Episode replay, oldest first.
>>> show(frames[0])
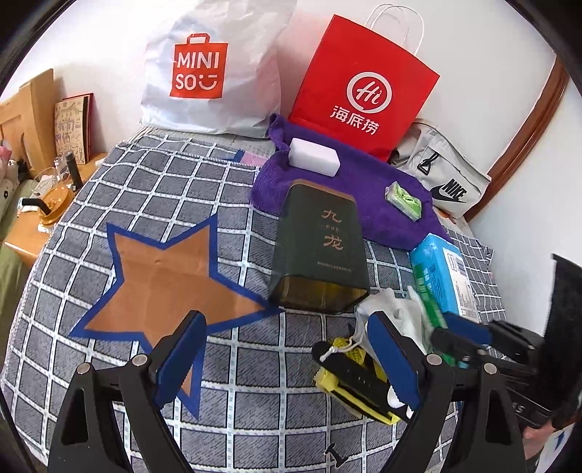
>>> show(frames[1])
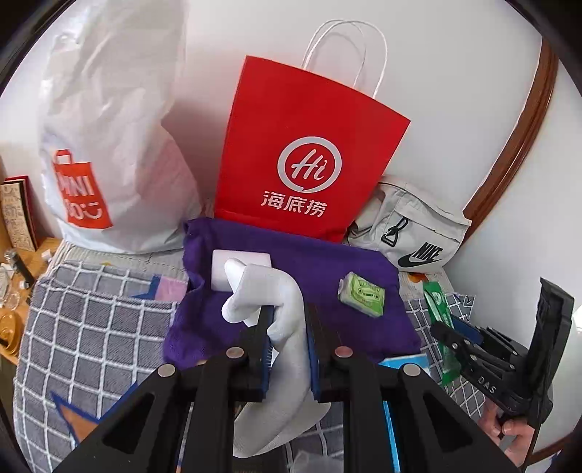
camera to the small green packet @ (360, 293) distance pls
33.7 centimetres or so.

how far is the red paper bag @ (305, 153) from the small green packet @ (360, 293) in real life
About 22.5 centimetres.

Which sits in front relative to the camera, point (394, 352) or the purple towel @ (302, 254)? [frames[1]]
Point (394, 352) is closer to the camera.

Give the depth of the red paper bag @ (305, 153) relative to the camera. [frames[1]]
Maybe 26.0 centimetres.

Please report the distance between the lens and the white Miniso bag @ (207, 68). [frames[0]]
Estimated at 21.0 centimetres.

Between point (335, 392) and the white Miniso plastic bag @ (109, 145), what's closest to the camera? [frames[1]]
Point (335, 392), I think.

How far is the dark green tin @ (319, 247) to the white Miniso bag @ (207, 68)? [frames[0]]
About 27.8 centimetres, straight-line.

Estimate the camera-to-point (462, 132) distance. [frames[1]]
I'd say 35.9 centimetres.

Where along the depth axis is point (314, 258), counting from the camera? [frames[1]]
Around 37.4 centimetres.

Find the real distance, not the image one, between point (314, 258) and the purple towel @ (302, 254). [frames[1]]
Estimated: 2.4 centimetres.

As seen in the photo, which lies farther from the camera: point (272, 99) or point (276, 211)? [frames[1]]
Point (276, 211) is deeper.

